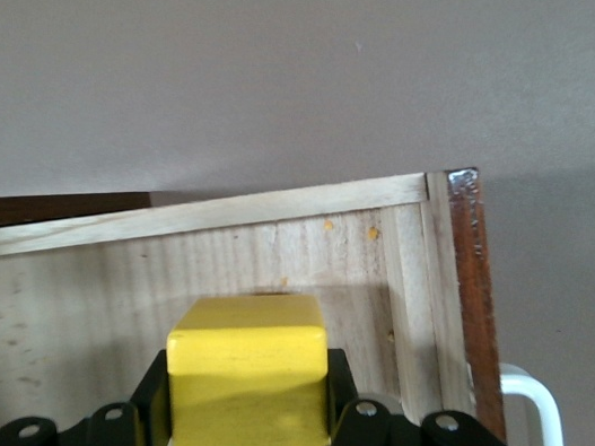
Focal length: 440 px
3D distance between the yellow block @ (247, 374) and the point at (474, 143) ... 22 cm
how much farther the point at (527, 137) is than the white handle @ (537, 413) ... 12 cm
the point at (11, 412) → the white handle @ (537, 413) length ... 23 cm
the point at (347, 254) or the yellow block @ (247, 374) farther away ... the point at (347, 254)
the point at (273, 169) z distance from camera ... 30 cm
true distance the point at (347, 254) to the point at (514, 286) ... 15 cm
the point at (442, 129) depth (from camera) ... 29 cm
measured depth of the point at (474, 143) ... 29 cm
